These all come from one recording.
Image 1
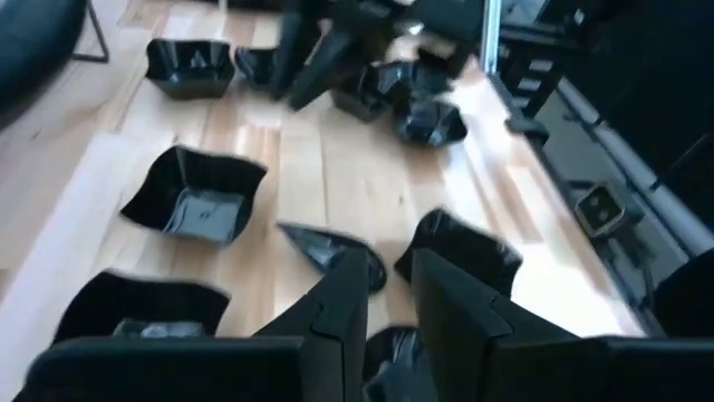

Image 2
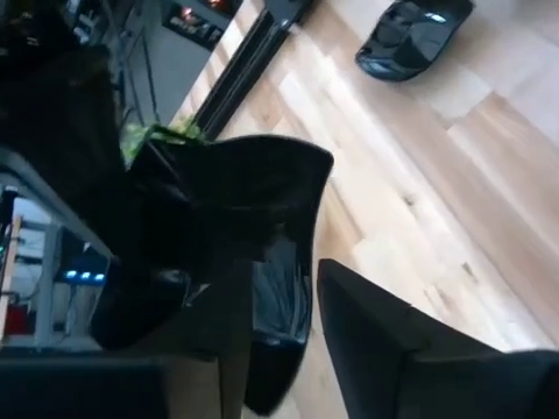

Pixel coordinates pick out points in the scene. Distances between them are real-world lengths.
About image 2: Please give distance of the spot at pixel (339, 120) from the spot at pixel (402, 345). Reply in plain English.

Taking depth into account, the spot at pixel (339, 120) and the spot at pixel (402, 345) are 0.386 m apart.

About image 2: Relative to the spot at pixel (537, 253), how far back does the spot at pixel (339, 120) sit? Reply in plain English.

The distance from the camera to the spot at pixel (339, 120) exceeds that to the spot at pixel (537, 253) by 0.169 m.

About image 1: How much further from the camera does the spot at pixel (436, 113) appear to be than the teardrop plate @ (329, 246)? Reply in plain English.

Seen from the camera, the spot at pixel (436, 113) lies further off than the teardrop plate @ (329, 246) by about 0.132 m.

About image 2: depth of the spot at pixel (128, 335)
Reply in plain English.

The estimated depth of the spot at pixel (128, 335) from the camera is 0.157 m.

